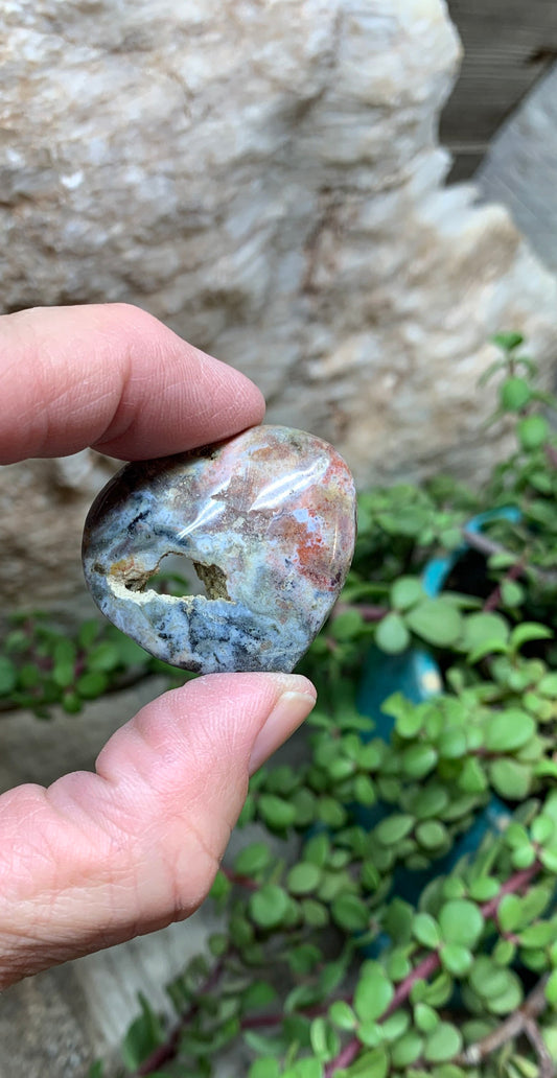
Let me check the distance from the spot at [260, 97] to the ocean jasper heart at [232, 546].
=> ~3.2 inches.
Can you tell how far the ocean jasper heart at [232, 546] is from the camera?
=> ~5.9 inches.
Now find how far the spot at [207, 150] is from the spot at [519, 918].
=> ~5.0 inches.
